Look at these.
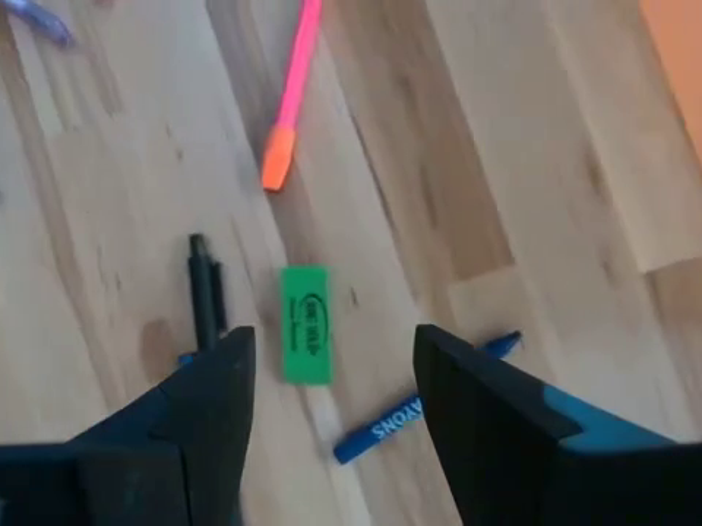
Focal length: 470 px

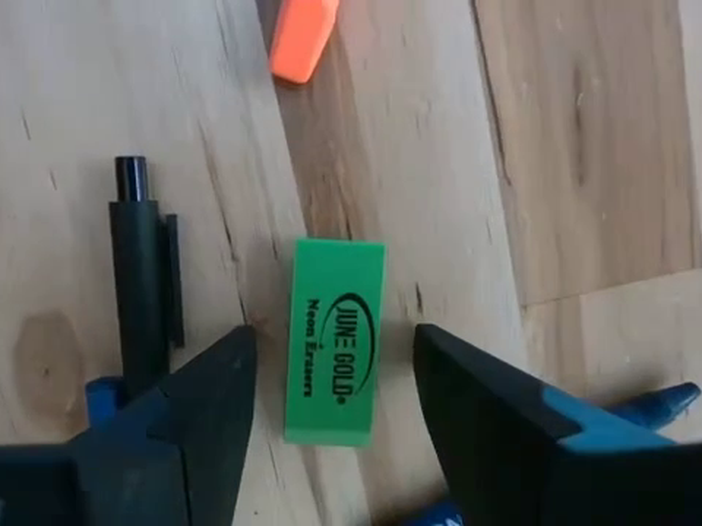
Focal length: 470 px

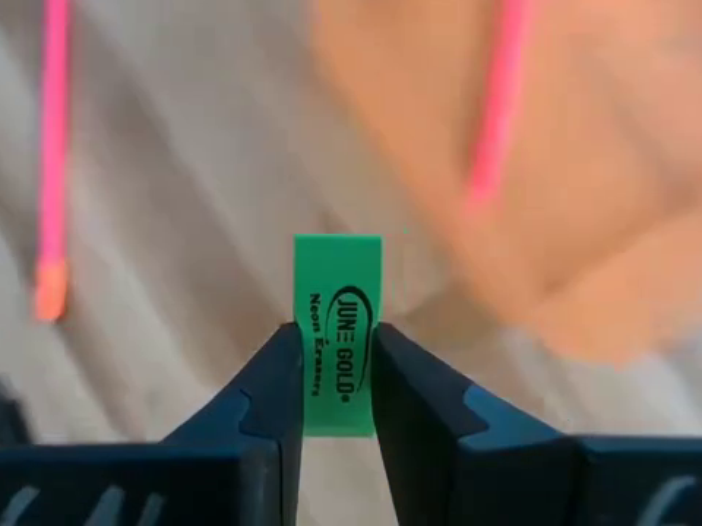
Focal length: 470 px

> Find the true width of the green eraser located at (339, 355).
1.5 centimeters
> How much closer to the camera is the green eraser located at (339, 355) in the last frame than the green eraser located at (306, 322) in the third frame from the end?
9.2 centimeters
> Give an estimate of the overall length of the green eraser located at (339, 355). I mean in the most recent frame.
4.3 centimeters
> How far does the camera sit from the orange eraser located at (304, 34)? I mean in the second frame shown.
8.5 centimeters
